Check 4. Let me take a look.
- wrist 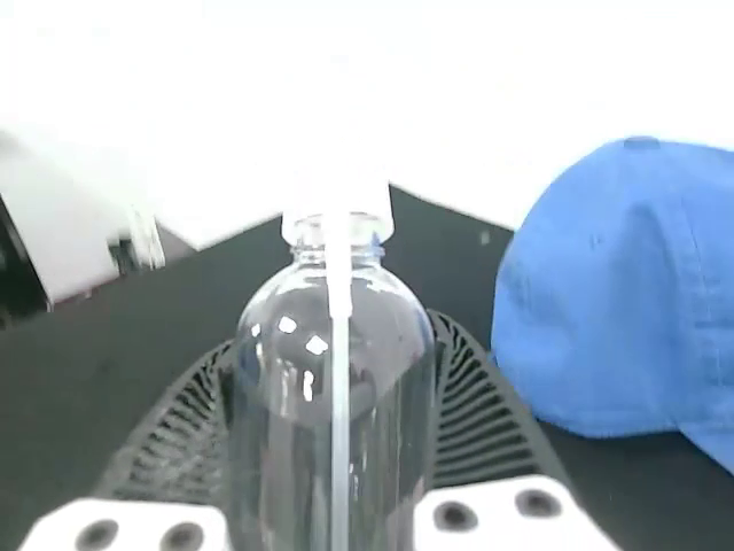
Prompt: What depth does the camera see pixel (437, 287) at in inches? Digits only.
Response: 16

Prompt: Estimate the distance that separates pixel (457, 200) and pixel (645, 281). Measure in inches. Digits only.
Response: 11

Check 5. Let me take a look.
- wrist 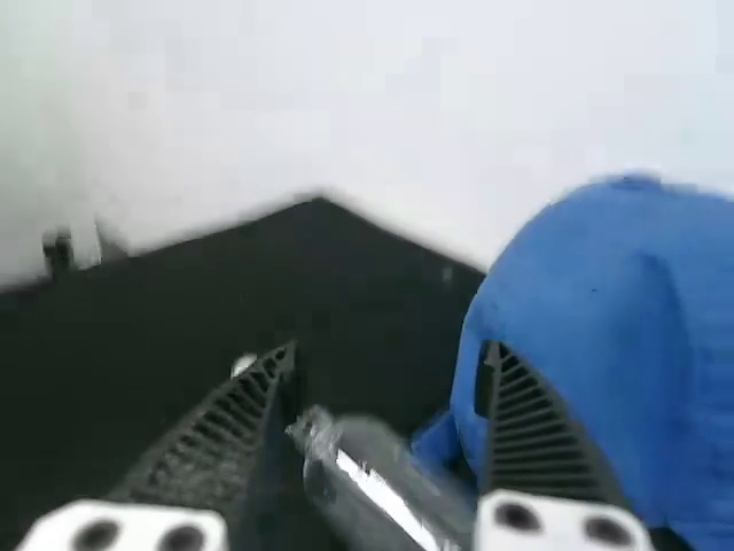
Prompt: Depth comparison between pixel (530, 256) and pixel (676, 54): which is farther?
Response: pixel (676, 54)

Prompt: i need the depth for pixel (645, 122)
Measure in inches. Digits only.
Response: 12

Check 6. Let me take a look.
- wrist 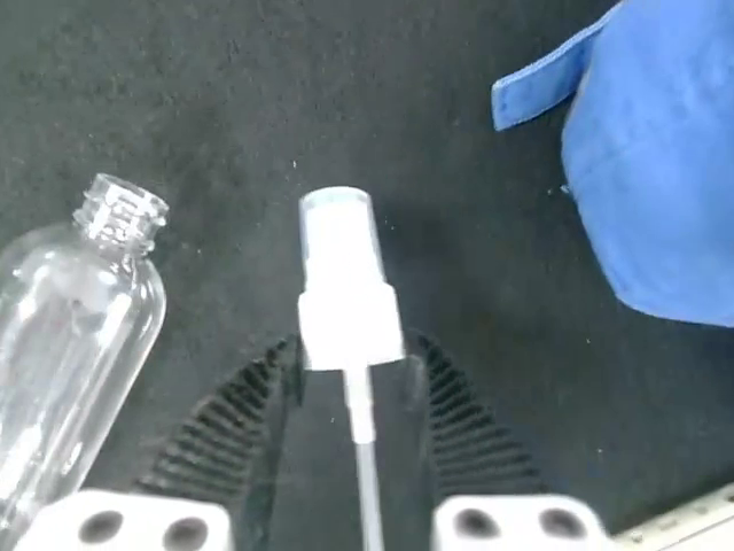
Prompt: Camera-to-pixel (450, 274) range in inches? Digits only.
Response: 6

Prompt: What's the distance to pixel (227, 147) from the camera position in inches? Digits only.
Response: 6

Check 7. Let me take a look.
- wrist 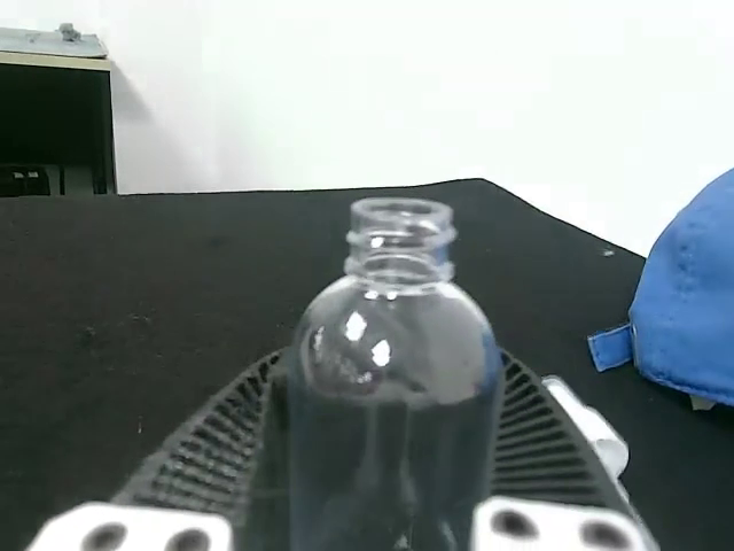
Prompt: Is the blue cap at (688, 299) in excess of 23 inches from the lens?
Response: No.

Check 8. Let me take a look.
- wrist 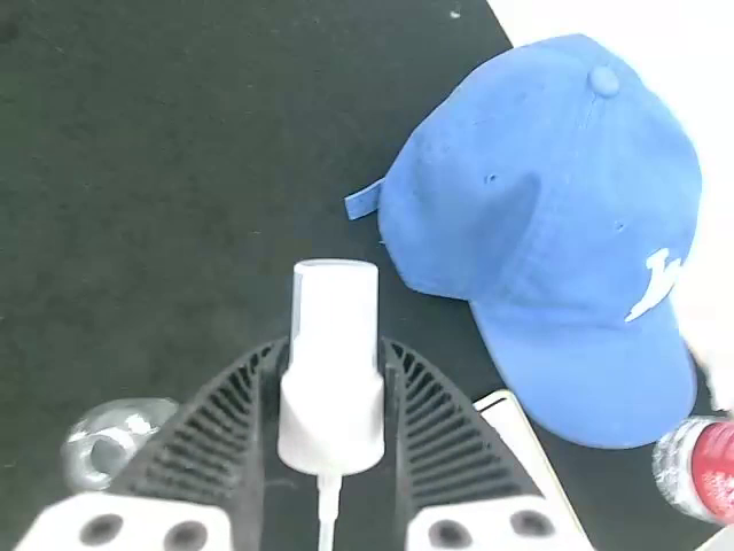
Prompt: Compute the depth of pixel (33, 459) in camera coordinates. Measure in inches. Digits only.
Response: 11

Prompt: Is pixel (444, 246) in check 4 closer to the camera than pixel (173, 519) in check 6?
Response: No.

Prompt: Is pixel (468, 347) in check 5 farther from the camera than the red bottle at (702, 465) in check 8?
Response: No.

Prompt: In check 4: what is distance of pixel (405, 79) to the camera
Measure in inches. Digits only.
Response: 19

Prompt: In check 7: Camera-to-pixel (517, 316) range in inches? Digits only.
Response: 12

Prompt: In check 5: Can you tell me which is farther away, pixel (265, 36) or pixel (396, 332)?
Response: pixel (265, 36)

